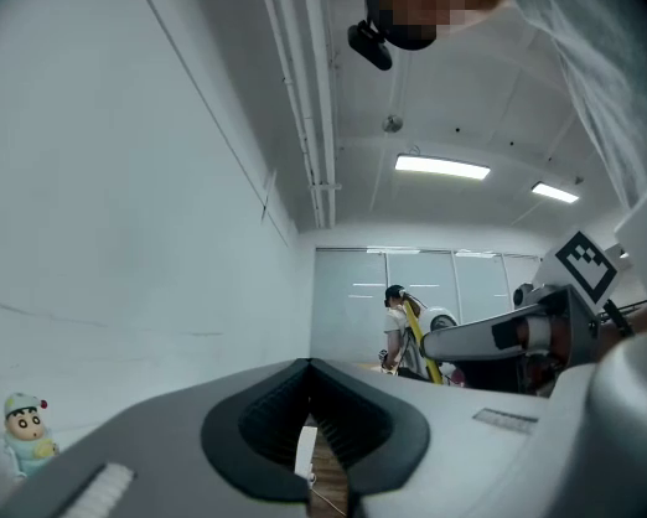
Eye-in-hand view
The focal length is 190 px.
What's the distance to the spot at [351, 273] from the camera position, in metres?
Approximately 2.695 metres.
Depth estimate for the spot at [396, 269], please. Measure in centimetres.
It's roughly 264.0 centimetres from the lens.
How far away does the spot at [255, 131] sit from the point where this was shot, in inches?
Its depth is about 55.1 inches.
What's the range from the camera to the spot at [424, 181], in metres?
Maybe 2.984 metres.
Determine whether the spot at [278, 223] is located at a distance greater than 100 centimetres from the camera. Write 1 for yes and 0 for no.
1
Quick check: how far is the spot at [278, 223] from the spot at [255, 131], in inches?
I get 37.1 inches.
